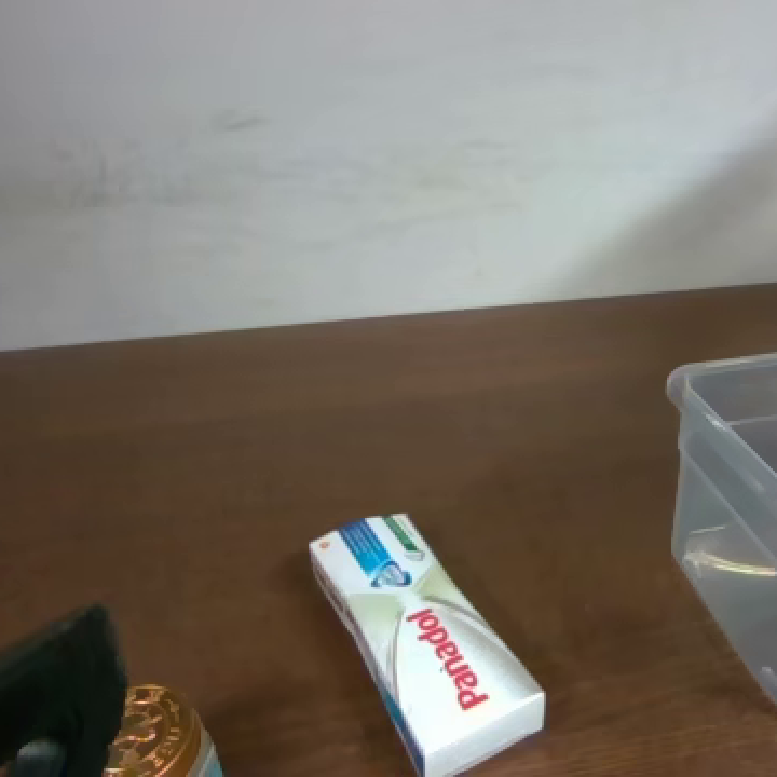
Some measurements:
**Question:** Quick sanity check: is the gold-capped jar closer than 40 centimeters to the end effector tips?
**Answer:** yes

